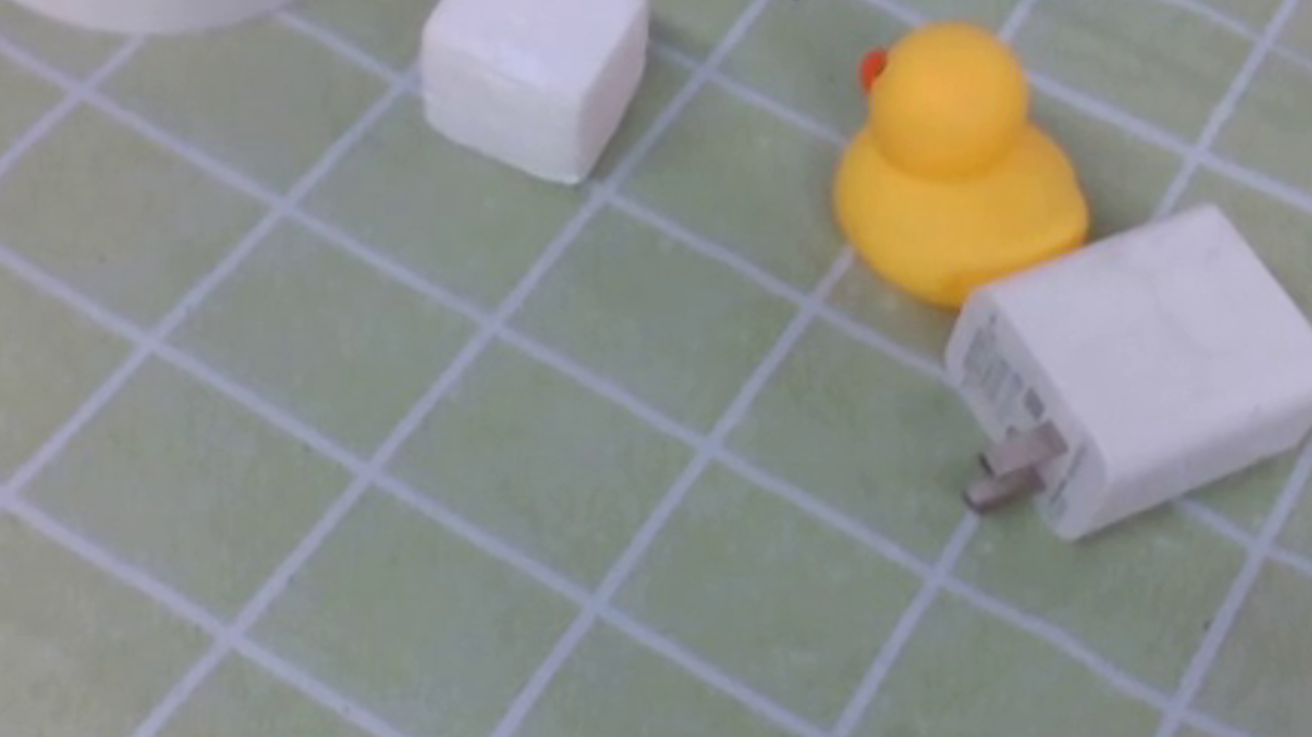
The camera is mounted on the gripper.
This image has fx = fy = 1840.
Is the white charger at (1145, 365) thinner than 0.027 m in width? nope
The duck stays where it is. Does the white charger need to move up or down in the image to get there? up
